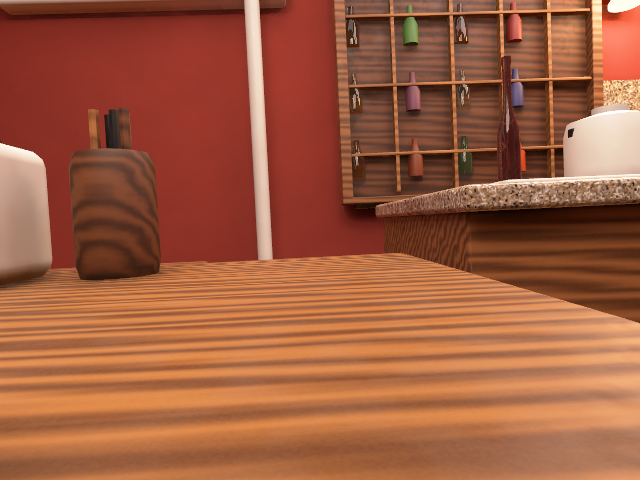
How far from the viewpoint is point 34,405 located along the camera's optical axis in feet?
0.63

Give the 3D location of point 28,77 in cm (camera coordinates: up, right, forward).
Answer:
(77.7, -139.5, 210.4)

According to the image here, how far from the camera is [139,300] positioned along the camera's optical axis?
46.5 centimetres

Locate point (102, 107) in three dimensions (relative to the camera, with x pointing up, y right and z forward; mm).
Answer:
(640, -1051, 2125)

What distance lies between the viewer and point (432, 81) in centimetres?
210.5

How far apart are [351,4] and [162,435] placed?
2259 millimetres

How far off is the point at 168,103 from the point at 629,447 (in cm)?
228.8

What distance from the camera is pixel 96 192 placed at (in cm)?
66.3

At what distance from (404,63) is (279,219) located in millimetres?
959

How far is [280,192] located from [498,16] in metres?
1.33

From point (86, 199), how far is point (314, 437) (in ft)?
2.09

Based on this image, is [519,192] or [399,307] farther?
[519,192]

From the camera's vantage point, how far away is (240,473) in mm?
131

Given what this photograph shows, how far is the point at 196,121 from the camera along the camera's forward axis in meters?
2.15

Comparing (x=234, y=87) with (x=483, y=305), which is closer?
(x=483, y=305)

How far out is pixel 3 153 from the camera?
2.143 ft

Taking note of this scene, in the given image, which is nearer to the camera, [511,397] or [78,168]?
[511,397]

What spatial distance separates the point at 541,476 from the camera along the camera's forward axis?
123 millimetres

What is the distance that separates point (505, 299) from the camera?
14.79 inches

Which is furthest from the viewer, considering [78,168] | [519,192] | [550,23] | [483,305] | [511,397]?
[550,23]

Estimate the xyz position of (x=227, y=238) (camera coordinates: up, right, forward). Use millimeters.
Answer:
(7, -458, 2178)

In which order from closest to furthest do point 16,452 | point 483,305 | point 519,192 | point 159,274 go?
point 16,452
point 483,305
point 159,274
point 519,192

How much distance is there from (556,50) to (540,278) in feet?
5.74
